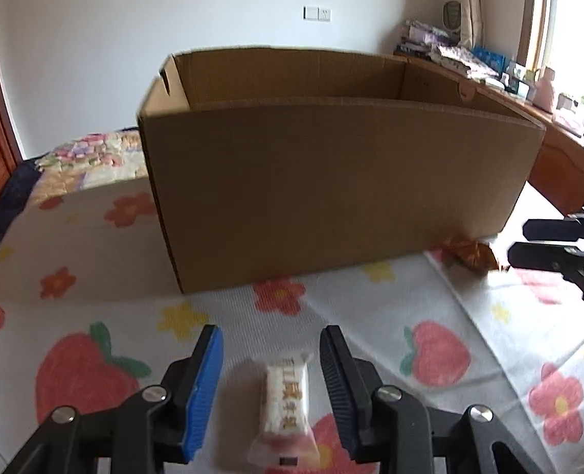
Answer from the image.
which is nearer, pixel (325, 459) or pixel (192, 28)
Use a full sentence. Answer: In the comparison between pixel (325, 459) and pixel (192, 28), the closer to the camera is pixel (325, 459).
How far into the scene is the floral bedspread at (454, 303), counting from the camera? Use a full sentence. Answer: The camera's distance to the floral bedspread at (454, 303) comes out to 0.203 meters.
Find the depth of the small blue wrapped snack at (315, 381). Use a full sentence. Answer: I can't find the small blue wrapped snack in this picture.
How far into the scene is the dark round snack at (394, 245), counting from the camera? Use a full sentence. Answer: I don't see the dark round snack anywhere in the frame.
